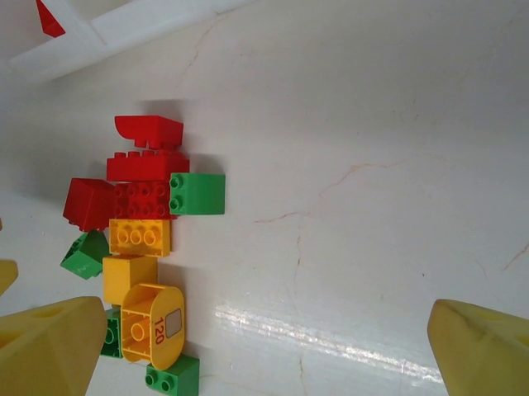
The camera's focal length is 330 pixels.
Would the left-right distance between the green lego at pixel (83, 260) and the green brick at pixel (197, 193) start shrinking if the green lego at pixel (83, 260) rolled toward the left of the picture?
No

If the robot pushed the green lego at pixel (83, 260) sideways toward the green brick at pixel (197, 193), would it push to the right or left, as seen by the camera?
Right

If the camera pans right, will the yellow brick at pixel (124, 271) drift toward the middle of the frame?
No

